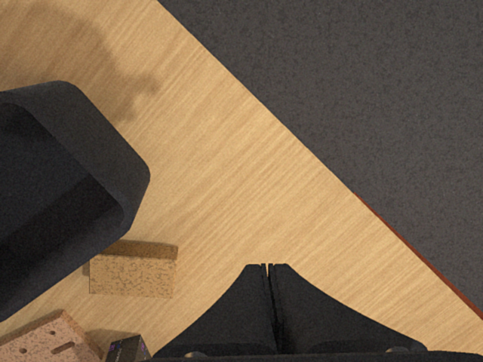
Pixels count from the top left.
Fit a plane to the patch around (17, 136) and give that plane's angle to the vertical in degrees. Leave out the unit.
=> 90
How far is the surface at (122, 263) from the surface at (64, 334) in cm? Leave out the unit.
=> 9
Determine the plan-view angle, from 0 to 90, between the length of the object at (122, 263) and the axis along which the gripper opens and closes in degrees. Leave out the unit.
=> 10
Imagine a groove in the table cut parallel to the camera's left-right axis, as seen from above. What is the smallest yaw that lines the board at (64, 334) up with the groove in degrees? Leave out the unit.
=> 26
